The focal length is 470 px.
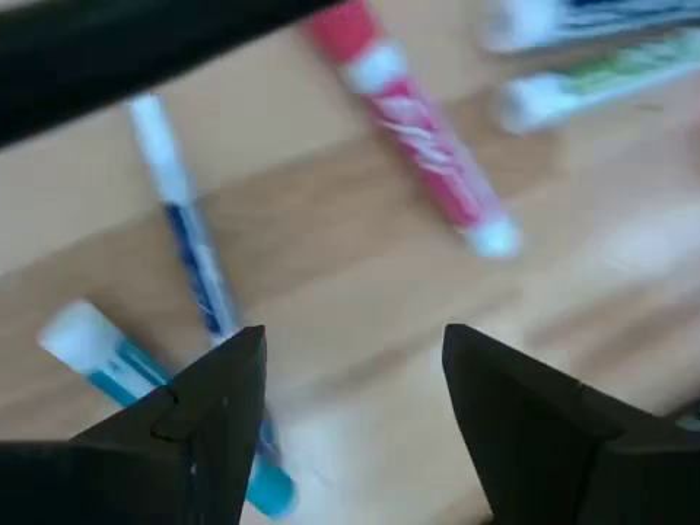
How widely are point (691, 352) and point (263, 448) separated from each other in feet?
0.874

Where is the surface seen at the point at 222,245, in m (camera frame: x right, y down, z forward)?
(-0.044, -0.006, 0.158)

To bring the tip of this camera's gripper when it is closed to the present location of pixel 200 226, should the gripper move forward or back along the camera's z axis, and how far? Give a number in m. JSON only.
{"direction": "forward", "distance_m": 0.039}

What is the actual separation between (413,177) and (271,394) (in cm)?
10.1

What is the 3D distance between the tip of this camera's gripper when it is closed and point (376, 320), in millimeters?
86

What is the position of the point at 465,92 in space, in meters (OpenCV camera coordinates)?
(0.042, -0.062, 0.175)

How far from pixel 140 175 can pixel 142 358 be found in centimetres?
5.8

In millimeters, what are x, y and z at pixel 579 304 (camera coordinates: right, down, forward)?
(114, 21, 242)

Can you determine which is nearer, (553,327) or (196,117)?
(196,117)

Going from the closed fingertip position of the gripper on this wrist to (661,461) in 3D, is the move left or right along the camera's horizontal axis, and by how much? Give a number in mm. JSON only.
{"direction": "right", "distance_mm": 30}

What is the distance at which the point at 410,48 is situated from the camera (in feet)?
0.528

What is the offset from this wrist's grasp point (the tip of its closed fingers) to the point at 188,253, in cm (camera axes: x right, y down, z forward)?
(-5.4, -2.3, 3.8)

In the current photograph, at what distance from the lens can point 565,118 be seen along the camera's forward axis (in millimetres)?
197

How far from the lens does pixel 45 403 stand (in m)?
0.152

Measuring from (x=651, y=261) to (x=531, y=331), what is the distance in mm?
77

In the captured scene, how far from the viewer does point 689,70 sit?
19.5 centimetres

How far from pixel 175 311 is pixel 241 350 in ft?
0.270

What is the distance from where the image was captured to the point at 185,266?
0.155 metres

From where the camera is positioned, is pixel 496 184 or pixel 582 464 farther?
pixel 496 184

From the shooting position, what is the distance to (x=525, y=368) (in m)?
0.084

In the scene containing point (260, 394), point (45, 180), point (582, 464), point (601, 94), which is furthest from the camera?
point (601, 94)

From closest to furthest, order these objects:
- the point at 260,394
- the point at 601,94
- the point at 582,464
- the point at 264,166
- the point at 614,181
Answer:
1. the point at 582,464
2. the point at 260,394
3. the point at 264,166
4. the point at 601,94
5. the point at 614,181

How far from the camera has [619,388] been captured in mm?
283

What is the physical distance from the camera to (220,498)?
0.232ft

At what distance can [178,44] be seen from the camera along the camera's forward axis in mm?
133

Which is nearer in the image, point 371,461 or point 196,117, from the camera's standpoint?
point 196,117

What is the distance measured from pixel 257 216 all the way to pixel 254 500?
0.113 m
